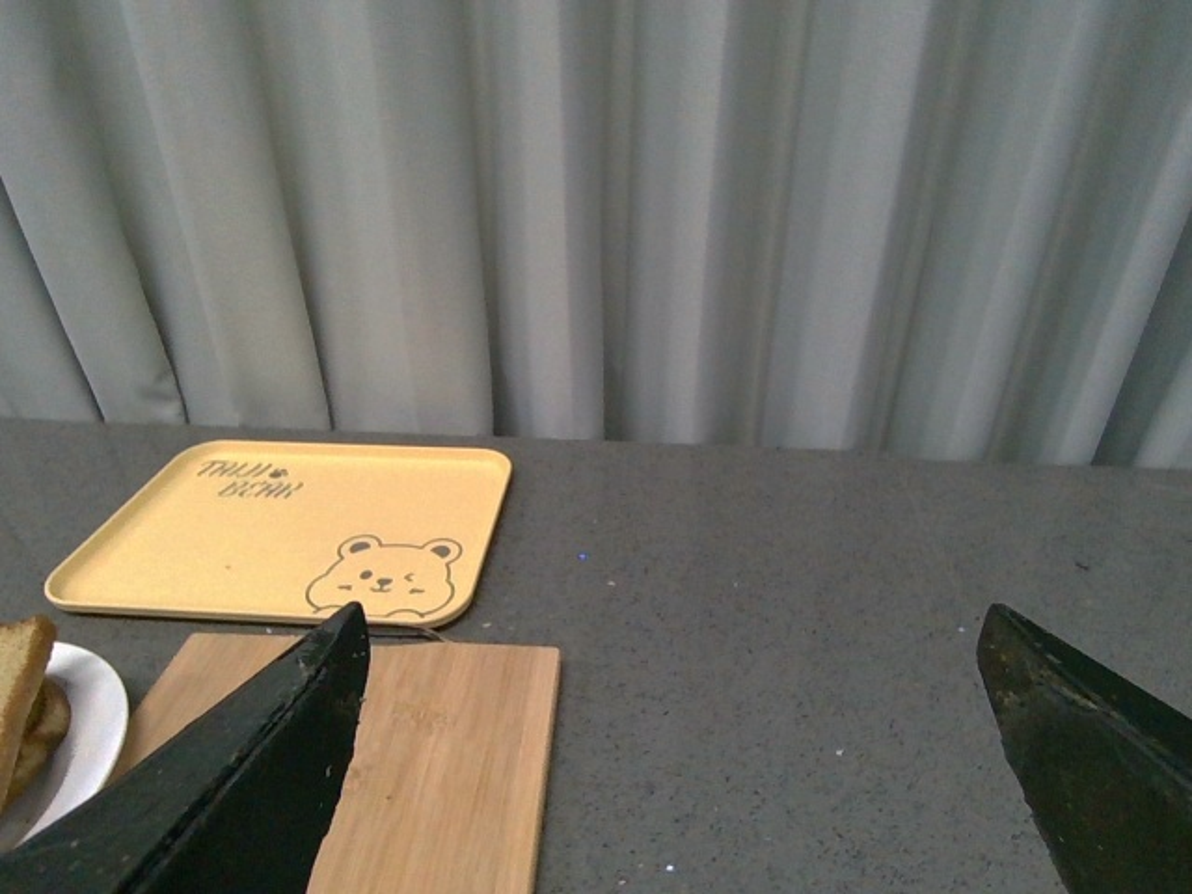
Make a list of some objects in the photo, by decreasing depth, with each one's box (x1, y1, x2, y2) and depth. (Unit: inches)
- gray curtain: [0, 0, 1192, 466], 25.3 in
- yellow tray: [45, 441, 512, 626], 23.7 in
- white plate: [0, 643, 129, 851], 15.7 in
- bread slice: [2, 678, 71, 808], 15.6 in
- bread slice: [0, 616, 56, 803], 15.4 in
- wooden cutting board: [114, 633, 561, 894], 15.0 in

